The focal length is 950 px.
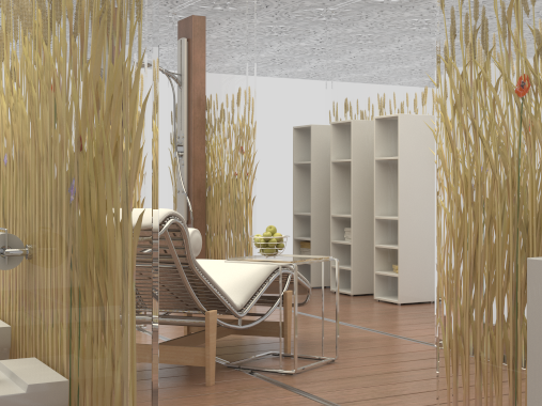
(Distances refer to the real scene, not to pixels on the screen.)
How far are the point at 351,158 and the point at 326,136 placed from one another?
0.74m

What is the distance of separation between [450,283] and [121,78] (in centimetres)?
144

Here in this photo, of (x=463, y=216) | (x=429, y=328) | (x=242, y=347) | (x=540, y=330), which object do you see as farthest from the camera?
(x=429, y=328)

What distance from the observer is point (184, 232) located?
4172 millimetres

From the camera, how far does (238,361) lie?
484 cm

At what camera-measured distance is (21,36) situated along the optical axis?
3.14 meters

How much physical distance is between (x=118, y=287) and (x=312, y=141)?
20.8 feet

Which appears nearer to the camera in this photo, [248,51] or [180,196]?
[248,51]

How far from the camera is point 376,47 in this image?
8.14 metres

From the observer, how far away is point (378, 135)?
7540mm

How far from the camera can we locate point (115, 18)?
223cm

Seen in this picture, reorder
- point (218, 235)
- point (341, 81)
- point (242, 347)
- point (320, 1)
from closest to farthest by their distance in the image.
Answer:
point (242, 347) → point (218, 235) → point (341, 81) → point (320, 1)

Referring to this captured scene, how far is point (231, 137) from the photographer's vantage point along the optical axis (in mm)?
7838

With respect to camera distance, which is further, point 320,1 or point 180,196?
point 320,1

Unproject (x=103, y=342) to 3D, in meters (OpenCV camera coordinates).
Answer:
(-0.40, 0.34, 2.32)

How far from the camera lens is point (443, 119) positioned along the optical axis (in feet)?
10.4

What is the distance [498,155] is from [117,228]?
1.27 m

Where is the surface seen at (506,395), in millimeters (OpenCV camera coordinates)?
(721, 592, 2875)

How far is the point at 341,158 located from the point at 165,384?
4.13m

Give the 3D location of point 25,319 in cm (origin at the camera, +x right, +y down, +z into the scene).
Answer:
(-78, 37, 310)

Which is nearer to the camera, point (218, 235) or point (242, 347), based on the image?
point (242, 347)

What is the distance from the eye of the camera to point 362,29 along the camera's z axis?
328 inches

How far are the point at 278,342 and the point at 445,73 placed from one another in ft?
9.13
